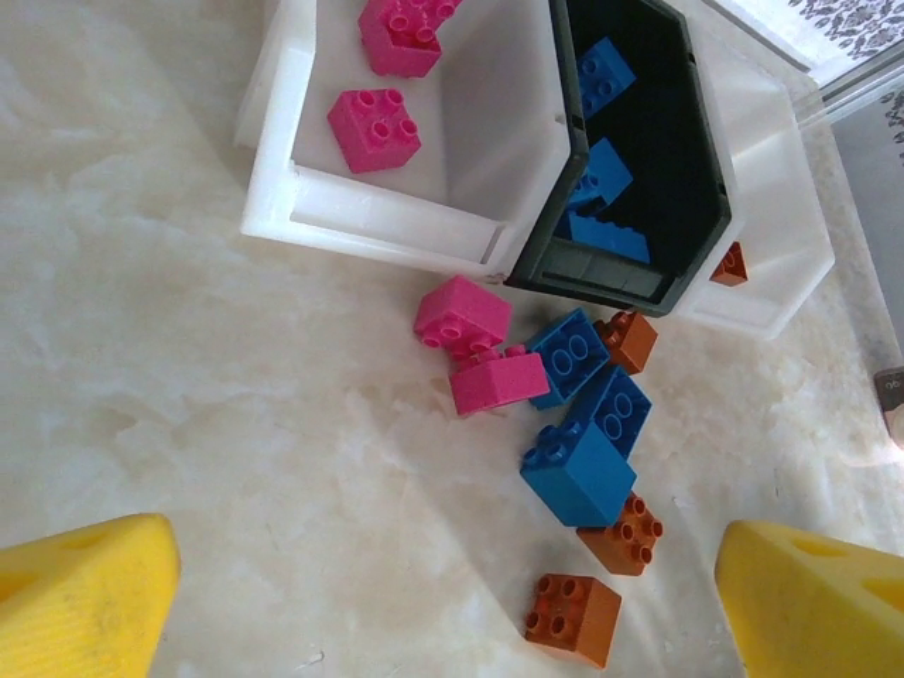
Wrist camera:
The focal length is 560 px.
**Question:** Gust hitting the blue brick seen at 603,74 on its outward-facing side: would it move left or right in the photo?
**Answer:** left

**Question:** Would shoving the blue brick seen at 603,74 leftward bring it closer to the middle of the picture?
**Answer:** yes

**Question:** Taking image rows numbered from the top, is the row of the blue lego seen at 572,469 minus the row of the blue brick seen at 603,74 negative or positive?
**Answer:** positive

